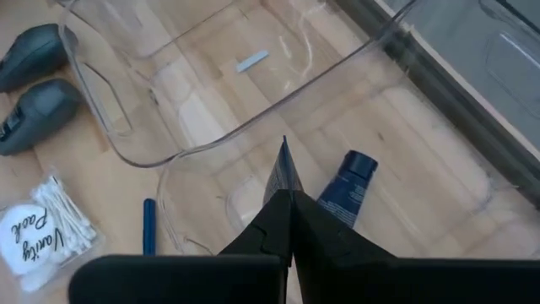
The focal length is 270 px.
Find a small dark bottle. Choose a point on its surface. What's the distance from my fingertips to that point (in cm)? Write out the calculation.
Where the fingertips would meet: pixel (294, 200), depth ~ 10.9 cm
Small dark bottle: pixel (340, 199), depth ~ 23.9 cm
Ahead = object depth - fingertip depth = 23.9 - 10.9 = 13.0 cm
Right of the fingertips ~ 5.3 cm
Down from the fingertips ~ 2.2 cm
Total distance = sqrt(ahead**2 + right**2 + down**2) = sqrt(13.0**2 + 5.3**2 + 2.2**2) = 14.2 cm
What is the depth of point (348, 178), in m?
0.24
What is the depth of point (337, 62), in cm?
29.3
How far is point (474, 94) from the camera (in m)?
0.25
